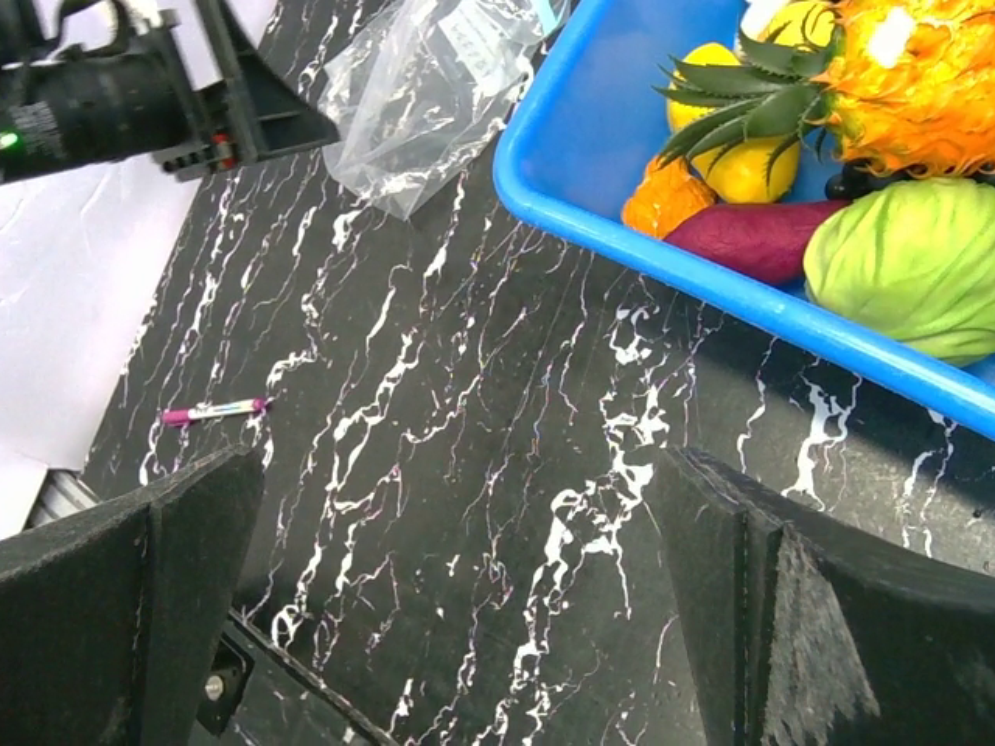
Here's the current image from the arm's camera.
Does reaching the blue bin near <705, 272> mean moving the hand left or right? right
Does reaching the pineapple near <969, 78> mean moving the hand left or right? right
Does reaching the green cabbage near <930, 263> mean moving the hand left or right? right
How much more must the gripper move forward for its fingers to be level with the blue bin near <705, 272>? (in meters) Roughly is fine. 0.15 m
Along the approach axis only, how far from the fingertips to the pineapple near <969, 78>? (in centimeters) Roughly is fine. 17 cm
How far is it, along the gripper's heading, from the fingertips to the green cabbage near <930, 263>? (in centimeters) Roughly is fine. 14 cm
